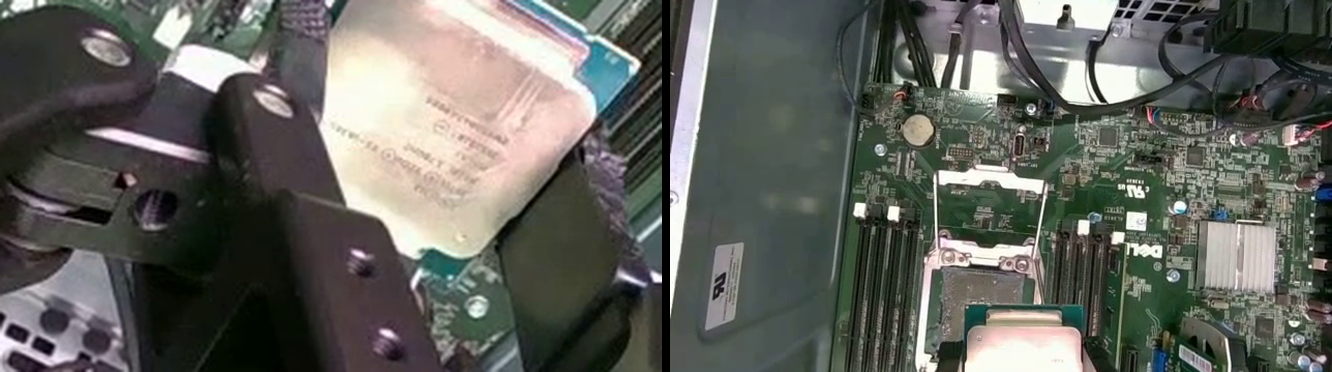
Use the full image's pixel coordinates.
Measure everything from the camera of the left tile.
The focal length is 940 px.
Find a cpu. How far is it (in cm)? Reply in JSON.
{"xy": [461, 106], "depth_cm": 14.3}
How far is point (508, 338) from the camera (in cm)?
31.7
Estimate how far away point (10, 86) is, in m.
0.090
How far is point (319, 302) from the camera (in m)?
0.078
